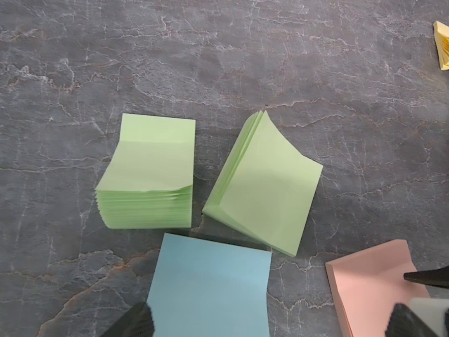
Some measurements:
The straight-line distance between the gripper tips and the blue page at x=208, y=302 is 9 centimetres.
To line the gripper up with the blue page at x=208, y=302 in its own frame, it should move 4 centimetres to the left and 6 centimetres down.
